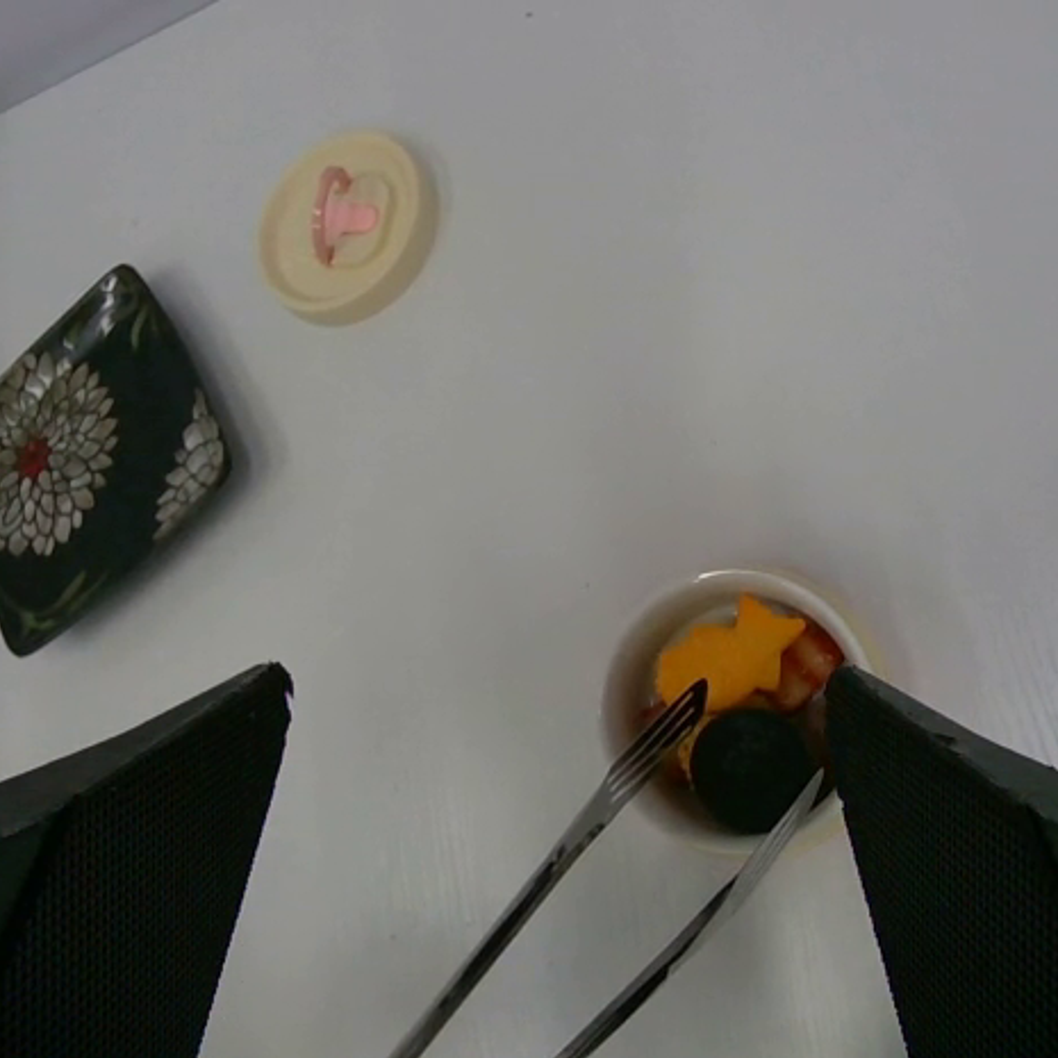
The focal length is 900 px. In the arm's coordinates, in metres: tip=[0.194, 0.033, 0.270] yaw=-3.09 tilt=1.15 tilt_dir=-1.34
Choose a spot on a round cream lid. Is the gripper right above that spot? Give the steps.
Round cream lid: pixel (346, 233)
Where the gripper would land: (757, 733)
Gap right in the picture ≈ -0.225 m
Gap up in the picture ≈ 0.288 m
Picture right, in the arm's axes = (cos(yaw), sin(yaw)) = (cos(-3.09), sin(-3.09)) = (-0.999, -0.052)
Picture up, in the arm's axes = (-sin(yaw), cos(yaw)) = (0.052, -0.999)
Move = gap right × picture right + gap up × picture up = -0.225 × (-0.999, -0.052) + 0.288 × (0.052, -0.999) = (0.240, -0.276) m
New position = tip + move = (0.194, 0.033) + (0.240, -0.276) = (0.434, -0.243) m
Distance to move = √(0.240² + (-0.276)²) = 0.366 m
Lined up (within 0.02 m)? 0.366 ≥ 0.02, so no
